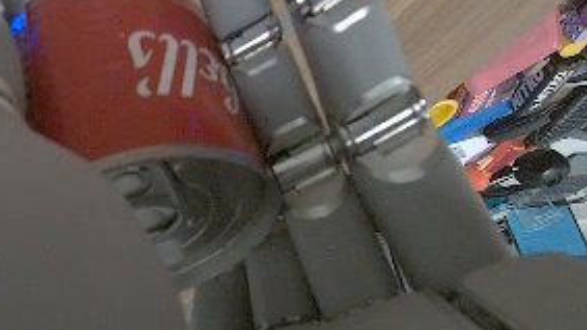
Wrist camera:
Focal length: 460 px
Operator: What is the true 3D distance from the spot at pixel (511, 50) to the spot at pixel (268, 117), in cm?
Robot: approx. 71.4 cm
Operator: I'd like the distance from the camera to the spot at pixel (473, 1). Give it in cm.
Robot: approx. 47.5 cm
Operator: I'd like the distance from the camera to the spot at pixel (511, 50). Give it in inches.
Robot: approx. 29.7 in
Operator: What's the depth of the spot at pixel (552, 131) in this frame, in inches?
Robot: approx. 47.6 in
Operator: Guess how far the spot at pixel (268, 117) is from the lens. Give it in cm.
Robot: approx. 11.2 cm
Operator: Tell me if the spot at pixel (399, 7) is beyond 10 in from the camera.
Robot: yes
